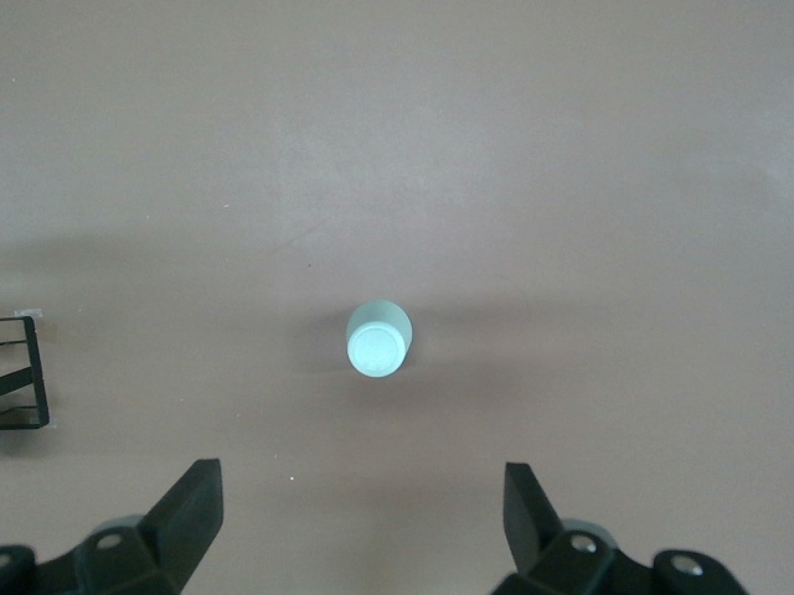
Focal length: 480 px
[INFO] depth to the light blue cup at <379, 325>: 46.5 cm
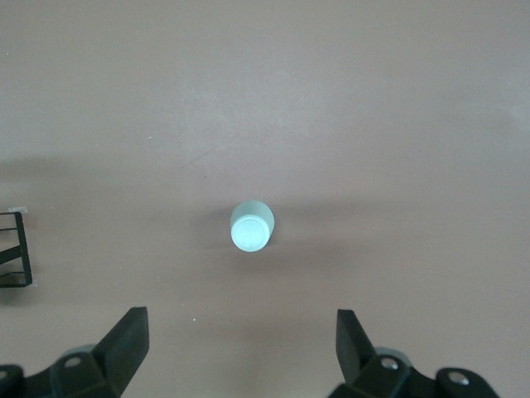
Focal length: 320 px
[INFO] depth to the light blue cup at <252, 217>: 46.4 cm
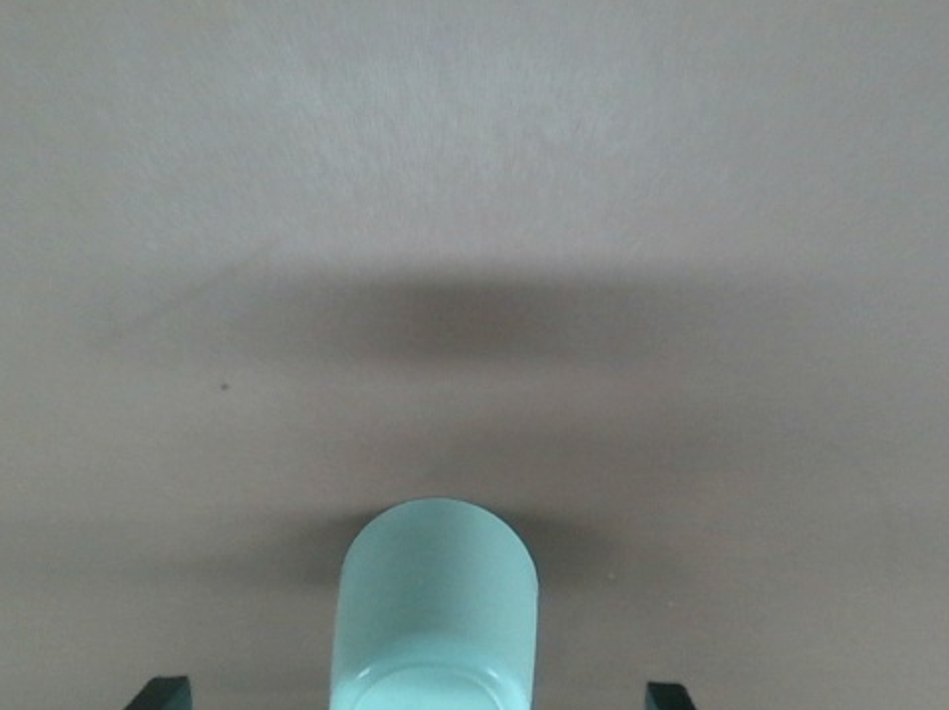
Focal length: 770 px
[INFO] depth to the light blue cup at <439, 582>: 23.7 cm
